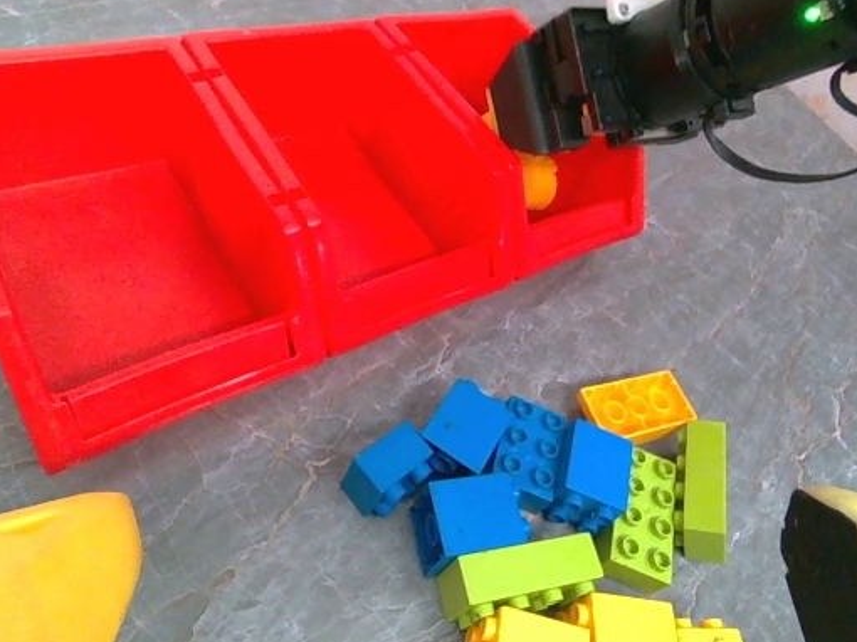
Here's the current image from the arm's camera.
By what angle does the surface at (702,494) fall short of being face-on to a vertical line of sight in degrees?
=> 30
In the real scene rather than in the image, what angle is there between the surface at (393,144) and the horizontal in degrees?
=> 89
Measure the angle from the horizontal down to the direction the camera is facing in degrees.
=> 51
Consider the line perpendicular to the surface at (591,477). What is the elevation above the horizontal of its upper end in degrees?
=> 89
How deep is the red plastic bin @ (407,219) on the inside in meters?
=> 0.078
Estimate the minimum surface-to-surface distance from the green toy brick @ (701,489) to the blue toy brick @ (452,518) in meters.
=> 0.084
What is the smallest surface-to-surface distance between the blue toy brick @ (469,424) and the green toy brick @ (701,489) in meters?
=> 0.092
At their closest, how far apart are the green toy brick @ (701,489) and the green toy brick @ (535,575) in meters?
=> 0.056
